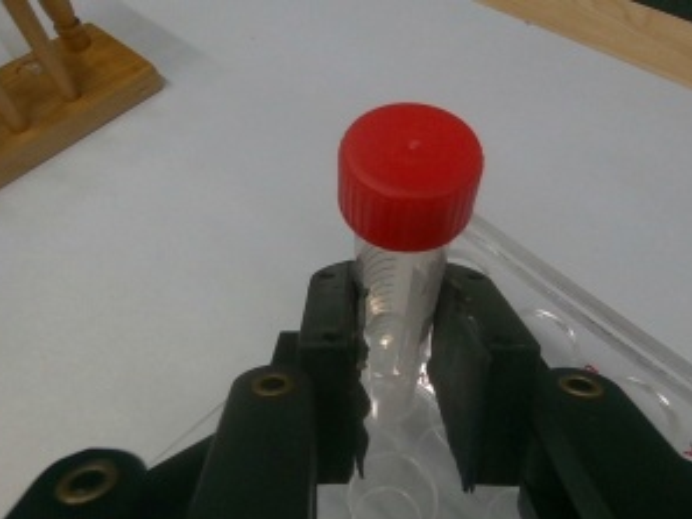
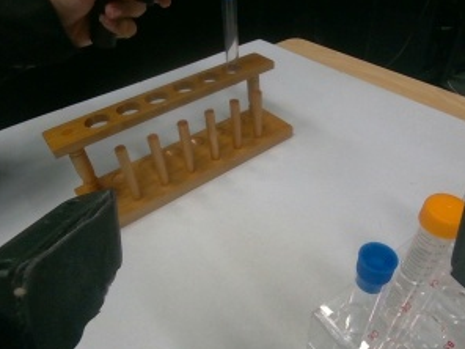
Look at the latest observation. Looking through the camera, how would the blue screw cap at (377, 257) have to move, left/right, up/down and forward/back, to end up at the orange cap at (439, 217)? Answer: right by 3.2cm / up by 1.6cm / forward by 1.0cm
